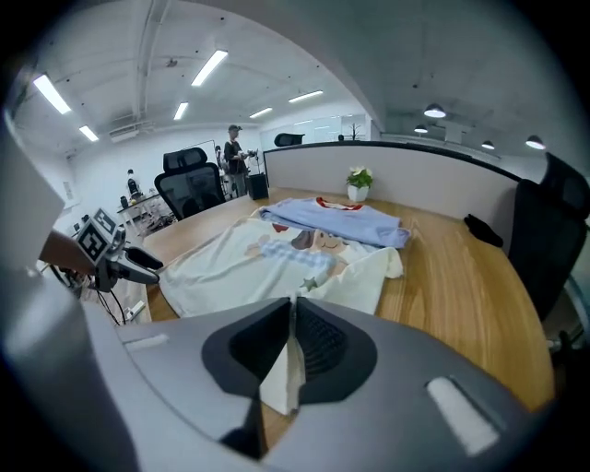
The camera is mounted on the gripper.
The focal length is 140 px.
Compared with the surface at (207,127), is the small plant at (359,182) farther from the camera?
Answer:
no
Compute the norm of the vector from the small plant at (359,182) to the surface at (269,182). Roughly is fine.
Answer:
652 millimeters
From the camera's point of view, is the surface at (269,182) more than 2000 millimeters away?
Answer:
no
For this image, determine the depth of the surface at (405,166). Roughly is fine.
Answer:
457 millimeters
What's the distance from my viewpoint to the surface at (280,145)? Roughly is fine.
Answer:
1283 millimeters
